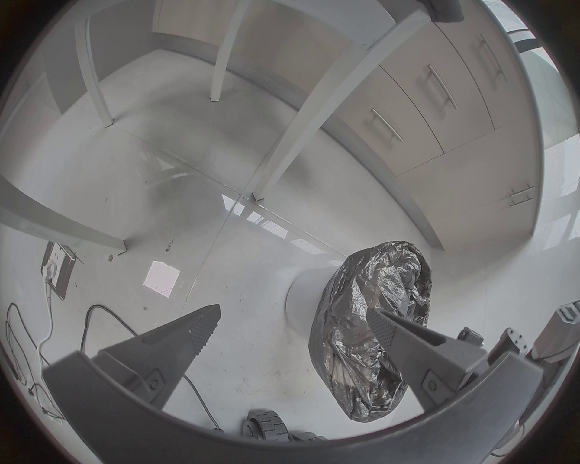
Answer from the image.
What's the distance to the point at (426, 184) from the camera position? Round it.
~52 centimetres
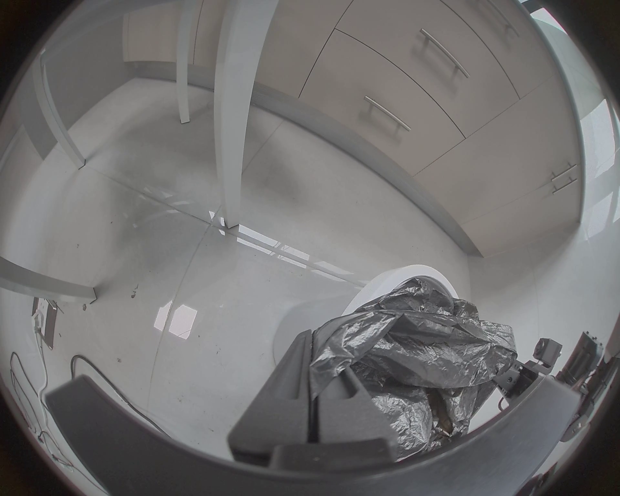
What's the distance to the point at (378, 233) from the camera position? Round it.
~50 centimetres
